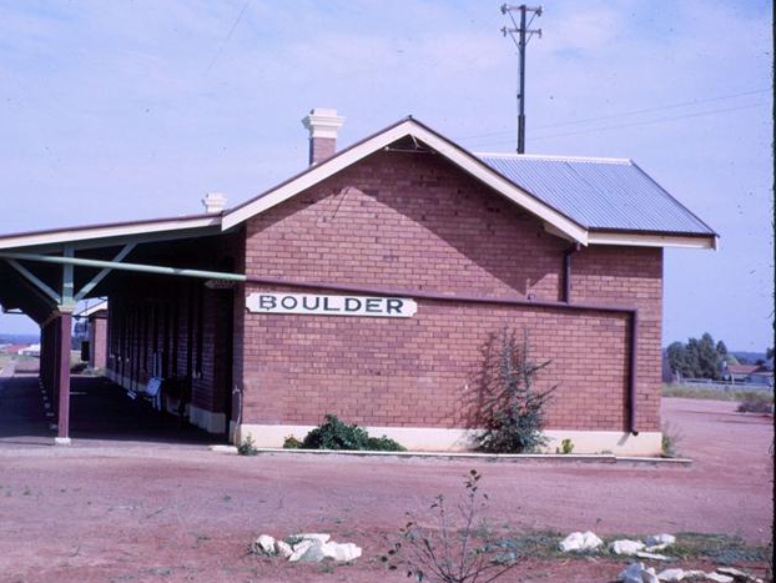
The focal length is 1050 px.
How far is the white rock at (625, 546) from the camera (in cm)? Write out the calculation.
Edges: (609, 546), (643, 549)
Physical size: about 26.2 cm
Apparent size = sqrt((643 - 609)^2 + (549 - 546)^2) = 34 px
Distance = focal length * physical size / apparent size = 1050 * 26.2 / 34 = 809.1 cm
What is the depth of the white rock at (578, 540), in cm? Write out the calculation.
Edges: (558, 545), (603, 542)
Physical size: about 35.9 cm
Apparent size = sqrt((603 - 558)^2 + (545 - 542)^2) = 45 px
Distance = focal length * physical size / apparent size = 1050 * 35.9 / 45 = 837.7 cm
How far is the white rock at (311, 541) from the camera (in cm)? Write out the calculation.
Edges: (287, 543), (330, 536)
Physical size: about 34.1 cm
Apparent size = sqrt((330 - 287)^2 + (543 - 536)^2) = 44 px
Distance = focal length * physical size / apparent size = 1050 * 34.1 / 44 = 813.8 cm
